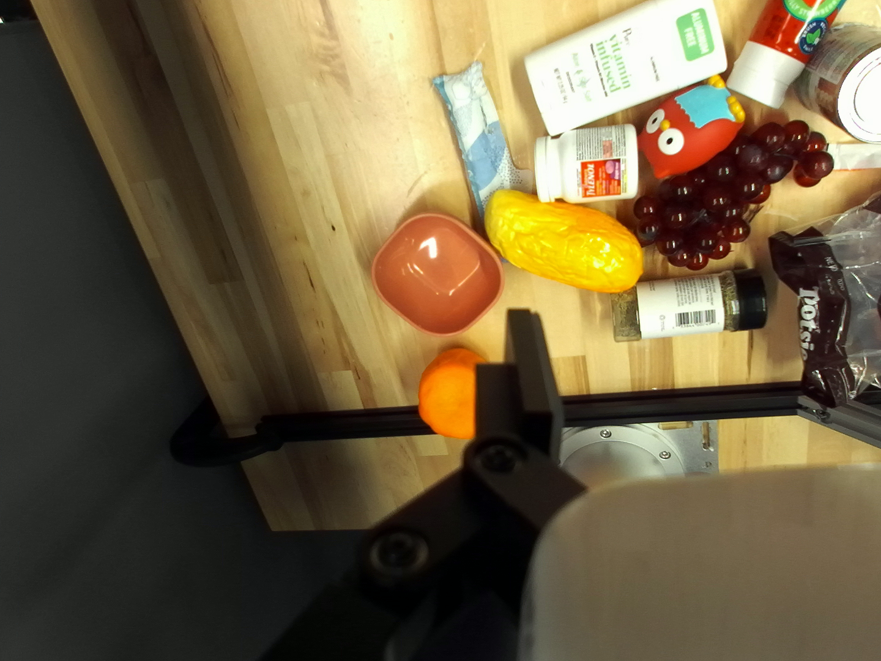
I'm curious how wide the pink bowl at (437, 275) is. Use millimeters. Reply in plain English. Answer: The estimated width of the pink bowl at (437, 275) is 95mm.
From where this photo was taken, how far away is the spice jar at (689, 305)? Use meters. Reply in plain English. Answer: The distance from the camera to the spice jar at (689, 305) is 0.464m.
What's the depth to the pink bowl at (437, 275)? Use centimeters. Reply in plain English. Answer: Measured from the camera, the pink bowl at (437, 275) is 52.1cm away.
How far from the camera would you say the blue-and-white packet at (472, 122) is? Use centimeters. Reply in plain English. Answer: The distance between the lens and the blue-and-white packet at (472, 122) is 45.4cm.
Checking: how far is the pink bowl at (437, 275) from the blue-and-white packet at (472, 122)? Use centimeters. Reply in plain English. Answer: A string stretched from the pink bowl at (437, 275) to the blue-and-white packet at (472, 122) would measure 12.3cm.
